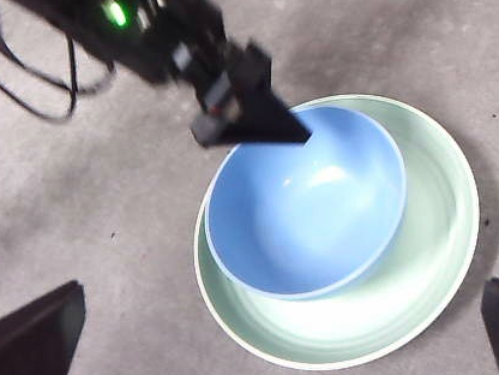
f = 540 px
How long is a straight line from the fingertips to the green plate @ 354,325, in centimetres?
24 cm
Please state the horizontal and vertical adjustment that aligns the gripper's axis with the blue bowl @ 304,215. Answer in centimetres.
right 2 cm / down 11 cm
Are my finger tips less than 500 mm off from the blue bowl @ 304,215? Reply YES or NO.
YES
